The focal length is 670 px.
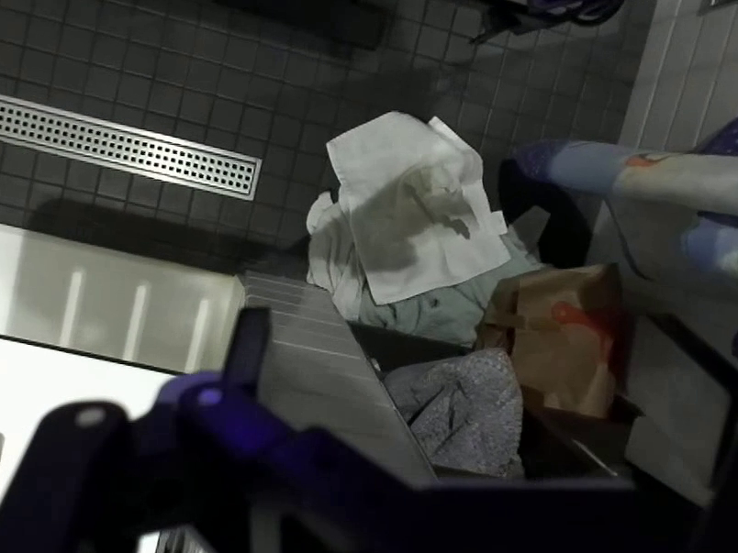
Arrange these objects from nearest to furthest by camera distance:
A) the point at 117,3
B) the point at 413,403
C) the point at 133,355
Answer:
the point at 413,403 < the point at 117,3 < the point at 133,355

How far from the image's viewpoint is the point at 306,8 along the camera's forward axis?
103.7 cm

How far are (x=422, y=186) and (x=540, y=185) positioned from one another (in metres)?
0.23

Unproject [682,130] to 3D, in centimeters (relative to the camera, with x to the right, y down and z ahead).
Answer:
(48.6, -22.8, 107.5)

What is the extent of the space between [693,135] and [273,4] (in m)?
0.67

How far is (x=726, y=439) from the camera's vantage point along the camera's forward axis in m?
0.13

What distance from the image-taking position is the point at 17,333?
42.80 inches

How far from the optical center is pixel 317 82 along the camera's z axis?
3.675 feet

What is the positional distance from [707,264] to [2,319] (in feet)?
3.34

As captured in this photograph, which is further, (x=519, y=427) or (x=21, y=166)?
(x=21, y=166)

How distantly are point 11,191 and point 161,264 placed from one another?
260 mm

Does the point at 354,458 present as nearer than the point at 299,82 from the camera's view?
Yes

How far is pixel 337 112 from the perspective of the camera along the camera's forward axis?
1134 millimetres

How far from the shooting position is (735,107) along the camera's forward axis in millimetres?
974

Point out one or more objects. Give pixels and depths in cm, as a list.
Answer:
- grey towel (474, 416): 77.0 cm
- square white cloth (423, 219): 113.4 cm
- metal drain strip (17, 116): 102.9 cm
- pale green cloth (431, 316): 110.2 cm
- brown paper bag (561, 366): 95.0 cm

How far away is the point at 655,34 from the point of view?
1.20 metres

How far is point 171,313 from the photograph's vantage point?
1.12m

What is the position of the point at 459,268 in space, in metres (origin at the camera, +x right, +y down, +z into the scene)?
(0.149, -0.014, 1.129)
